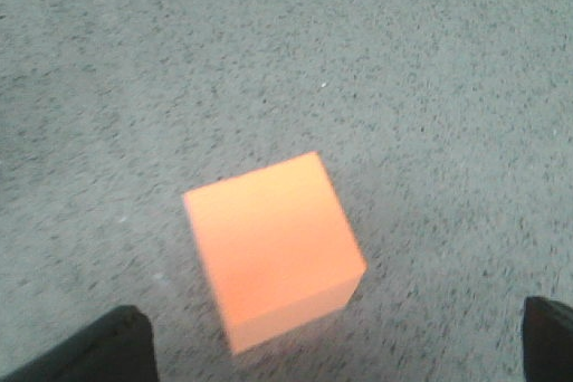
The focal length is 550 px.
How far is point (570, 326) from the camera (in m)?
0.092
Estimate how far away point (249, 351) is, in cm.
26.3
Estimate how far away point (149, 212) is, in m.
0.283
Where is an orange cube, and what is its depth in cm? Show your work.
Location: (280, 252)
Opposite edges: (206, 274), (350, 226)
Apparent size = √((350 − 206)² + (274 − 226)²) = 152 px
Physical size ≈ 6.1 cm
Distance = focal length × physical size ÷ apparent size = 550 × 6.1 ÷ 152 = 22.1 cm
